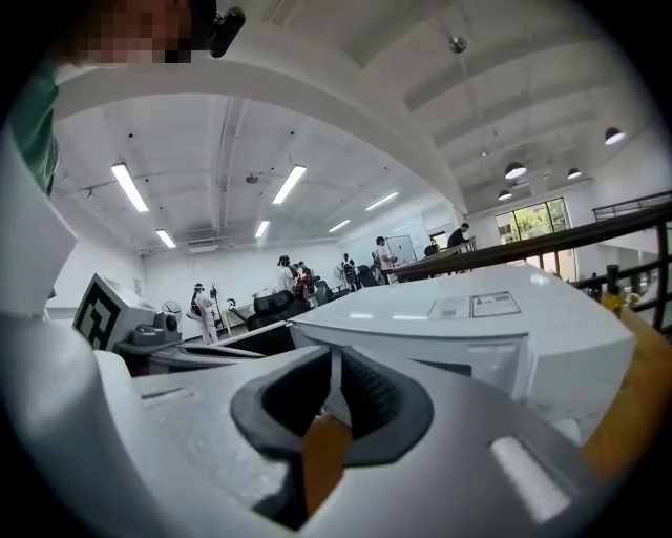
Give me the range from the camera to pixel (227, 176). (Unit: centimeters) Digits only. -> 243.4
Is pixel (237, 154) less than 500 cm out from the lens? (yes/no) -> Yes.
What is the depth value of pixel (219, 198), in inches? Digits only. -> 113.8
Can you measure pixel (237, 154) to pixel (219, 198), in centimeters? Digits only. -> 125.4
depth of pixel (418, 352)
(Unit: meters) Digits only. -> 0.136
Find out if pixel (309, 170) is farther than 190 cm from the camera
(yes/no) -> Yes.
